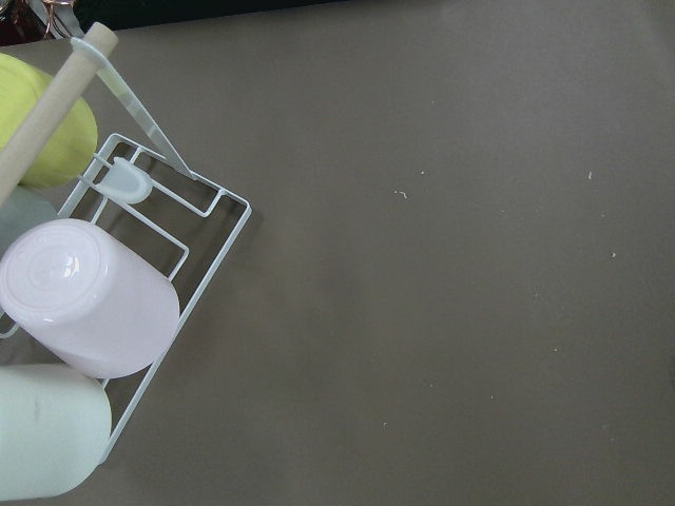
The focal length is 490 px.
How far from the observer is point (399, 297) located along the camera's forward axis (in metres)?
0.399

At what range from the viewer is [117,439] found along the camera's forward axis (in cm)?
37.0

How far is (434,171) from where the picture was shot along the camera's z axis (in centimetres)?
42.2

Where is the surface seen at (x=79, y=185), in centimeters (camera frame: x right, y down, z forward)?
(-21.1, -5.8, 40.1)

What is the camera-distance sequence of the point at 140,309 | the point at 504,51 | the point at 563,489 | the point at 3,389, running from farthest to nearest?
the point at 504,51, the point at 563,489, the point at 140,309, the point at 3,389

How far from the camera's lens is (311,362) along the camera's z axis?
1.267ft

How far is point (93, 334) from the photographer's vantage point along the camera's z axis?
24.7 centimetres

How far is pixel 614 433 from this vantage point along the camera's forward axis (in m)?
0.382

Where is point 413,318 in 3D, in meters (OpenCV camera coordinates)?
(0.061, 0.051, 0.395)

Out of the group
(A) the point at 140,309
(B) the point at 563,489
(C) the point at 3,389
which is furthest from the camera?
(B) the point at 563,489

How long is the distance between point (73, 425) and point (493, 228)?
1.088 feet

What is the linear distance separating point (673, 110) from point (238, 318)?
427 mm

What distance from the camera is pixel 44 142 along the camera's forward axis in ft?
0.790

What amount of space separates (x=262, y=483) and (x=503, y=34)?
438 mm

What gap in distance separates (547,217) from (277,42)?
28.3cm

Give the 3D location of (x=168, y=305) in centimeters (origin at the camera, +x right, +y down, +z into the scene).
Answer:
(-10.3, 3.0, 29.7)

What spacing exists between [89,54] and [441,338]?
305 mm

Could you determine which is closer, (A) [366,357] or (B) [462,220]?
(A) [366,357]

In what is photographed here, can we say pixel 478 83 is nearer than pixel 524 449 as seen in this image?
No

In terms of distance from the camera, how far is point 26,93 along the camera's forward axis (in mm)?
255

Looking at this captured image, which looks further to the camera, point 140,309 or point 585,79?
point 585,79

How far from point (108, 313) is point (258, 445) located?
0.592ft

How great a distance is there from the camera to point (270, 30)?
1.460 ft
